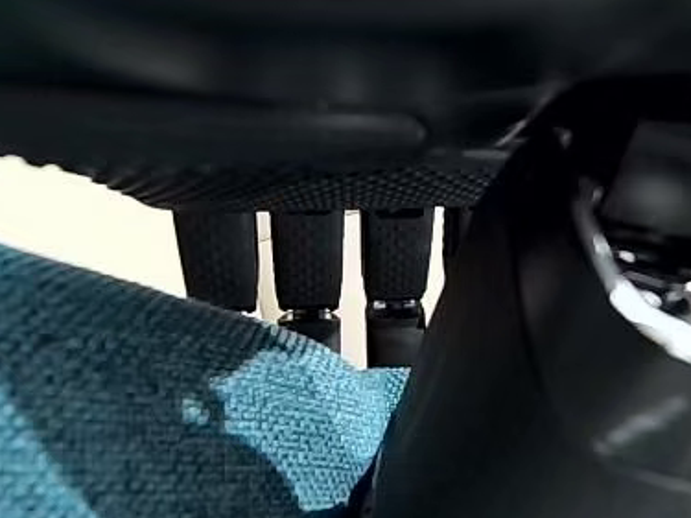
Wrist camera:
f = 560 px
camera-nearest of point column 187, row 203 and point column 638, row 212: point column 638, row 212
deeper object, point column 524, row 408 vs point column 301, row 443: point column 301, row 443
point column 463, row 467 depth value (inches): 3
